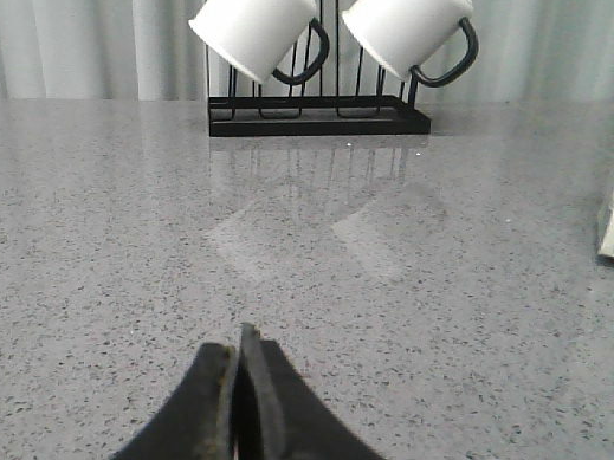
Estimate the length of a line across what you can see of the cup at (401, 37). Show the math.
True size ≈ 11.0 cm
Opposite edges: (354, 37), (476, 37)
Size in the image = 476 - 354 = 122 px
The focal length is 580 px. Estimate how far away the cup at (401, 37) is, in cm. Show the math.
Distance from the camera = focal length × true size / size in the image = 580 × 11.0 / 122 = 52.3 cm
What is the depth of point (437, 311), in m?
0.292
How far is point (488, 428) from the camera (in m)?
0.218
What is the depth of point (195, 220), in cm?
39.4
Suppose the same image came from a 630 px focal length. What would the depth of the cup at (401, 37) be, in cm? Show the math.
Distance from the camera = focal length × true size / size in the image = 630 × 11.0 / 122 = 56.8 cm
